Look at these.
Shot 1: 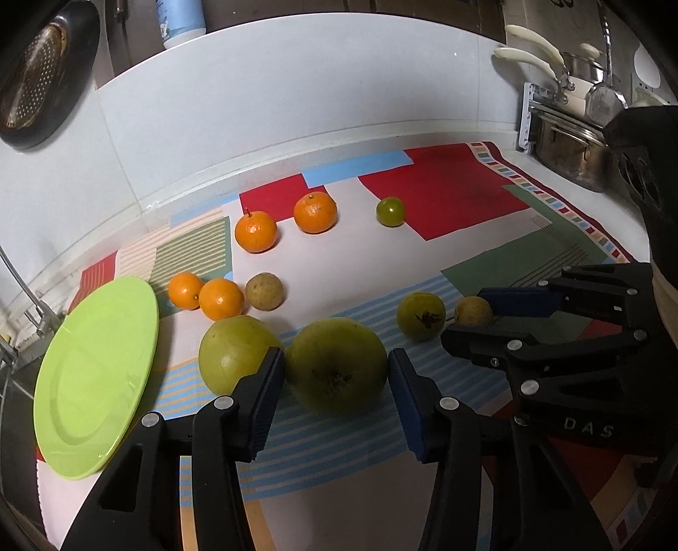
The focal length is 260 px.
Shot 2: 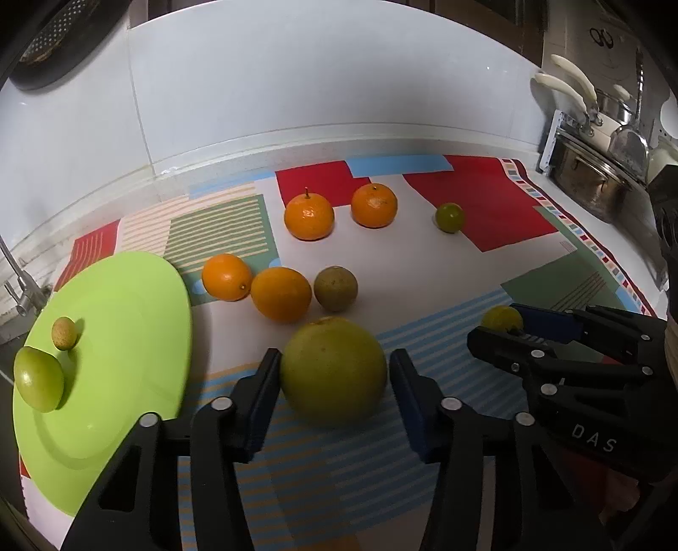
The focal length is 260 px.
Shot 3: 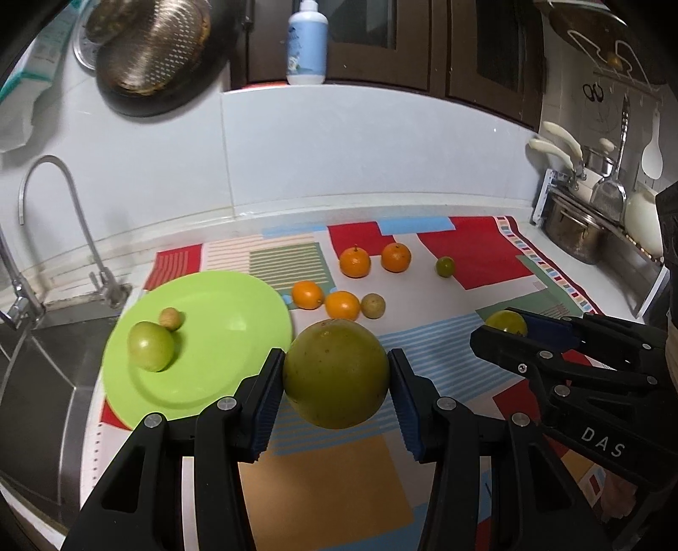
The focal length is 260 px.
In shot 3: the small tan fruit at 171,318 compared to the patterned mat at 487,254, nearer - the small tan fruit
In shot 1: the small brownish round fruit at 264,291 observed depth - 17.5 cm
